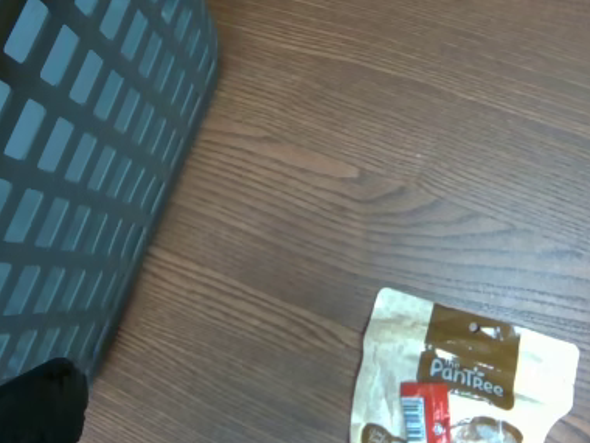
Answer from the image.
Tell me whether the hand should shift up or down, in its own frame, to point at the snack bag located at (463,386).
The gripper should go down.
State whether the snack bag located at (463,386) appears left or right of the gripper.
The snack bag located at (463,386)? right.
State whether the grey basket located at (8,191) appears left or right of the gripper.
The grey basket located at (8,191)? left.
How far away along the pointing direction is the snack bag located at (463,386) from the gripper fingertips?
Close to 0.195 m.
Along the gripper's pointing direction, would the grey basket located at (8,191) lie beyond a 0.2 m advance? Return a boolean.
false
